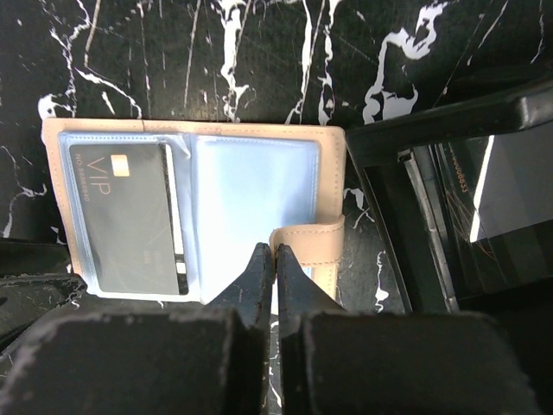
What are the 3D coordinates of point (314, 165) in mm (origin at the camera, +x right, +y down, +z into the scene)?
(16, -22, 163)

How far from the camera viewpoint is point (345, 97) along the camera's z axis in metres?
0.156

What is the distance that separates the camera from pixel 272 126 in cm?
16.3

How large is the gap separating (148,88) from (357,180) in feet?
0.370

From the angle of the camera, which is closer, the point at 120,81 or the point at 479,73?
the point at 479,73

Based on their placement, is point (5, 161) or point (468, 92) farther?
point (5, 161)

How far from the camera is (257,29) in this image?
0.495 feet

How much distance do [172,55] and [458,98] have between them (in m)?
0.132

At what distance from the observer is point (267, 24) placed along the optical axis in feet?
0.491

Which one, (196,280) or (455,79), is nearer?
(455,79)

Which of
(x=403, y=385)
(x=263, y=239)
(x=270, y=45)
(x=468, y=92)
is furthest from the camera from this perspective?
(x=263, y=239)

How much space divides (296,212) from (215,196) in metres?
0.043

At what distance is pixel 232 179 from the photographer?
171mm

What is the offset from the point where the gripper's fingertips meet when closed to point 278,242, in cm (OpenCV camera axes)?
(0.1, -0.5, 0.5)

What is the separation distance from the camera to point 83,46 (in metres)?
0.163

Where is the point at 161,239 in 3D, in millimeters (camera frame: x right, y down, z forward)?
(-65, 15, 185)

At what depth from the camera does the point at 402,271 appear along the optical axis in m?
0.145

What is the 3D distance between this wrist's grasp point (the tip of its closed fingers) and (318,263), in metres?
0.027

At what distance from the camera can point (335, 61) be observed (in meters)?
0.151

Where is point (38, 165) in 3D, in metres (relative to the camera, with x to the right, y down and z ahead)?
(-0.136, -0.026, 0.188)

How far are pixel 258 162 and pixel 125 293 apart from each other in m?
0.115

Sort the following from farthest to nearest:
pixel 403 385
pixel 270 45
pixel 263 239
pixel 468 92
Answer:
pixel 263 239, pixel 270 45, pixel 468 92, pixel 403 385

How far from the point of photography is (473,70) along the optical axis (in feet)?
0.474

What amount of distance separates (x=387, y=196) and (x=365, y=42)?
0.070 m

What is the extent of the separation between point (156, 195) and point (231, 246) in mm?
47

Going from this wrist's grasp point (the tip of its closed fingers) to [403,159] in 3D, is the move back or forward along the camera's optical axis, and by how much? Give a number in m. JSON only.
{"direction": "back", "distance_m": 0.032}

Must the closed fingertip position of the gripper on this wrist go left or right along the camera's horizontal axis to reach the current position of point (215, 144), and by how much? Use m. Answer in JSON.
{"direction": "left", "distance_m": 0.030}
